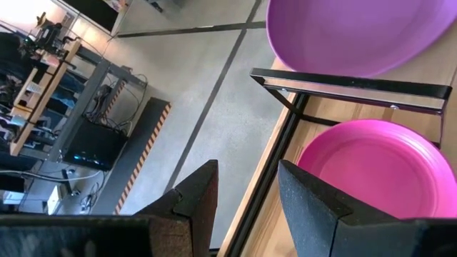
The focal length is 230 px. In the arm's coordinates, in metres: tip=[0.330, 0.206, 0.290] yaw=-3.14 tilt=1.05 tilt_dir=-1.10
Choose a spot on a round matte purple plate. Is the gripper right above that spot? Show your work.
Round matte purple plate: pixel (348, 38)
Going straight down, the gripper lands at: (374, 233)
Offset right in the picture ≈ 0.056 m (measured in the arm's xy plane; from this camera angle, the point appears left of the landing spot)
Offset up in the picture ≈ 0.200 m
Picture right, in the arm's axes = (cos(yaw), sin(yaw)) = (cos(-3.14), sin(-3.14)) = (-1.000, -0.002)
Picture up, in the arm's axes = (-sin(yaw), cos(yaw)) = (0.002, -1.000)
Move = offset right * picture right + offset up * picture up = 0.056 * (-1.000, -0.002) + 0.200 * (0.002, -1.000) = (-0.056, -0.200) m
New position = tip + move = (0.330, 0.206) + (-0.056, -0.200) = (0.274, 0.006) m
Length of the move = sqrt((-0.056)^2 + (-0.200)^2) = 0.208 m
Lined up (within 0.02 m)? 0.208 >= 0.02, so no
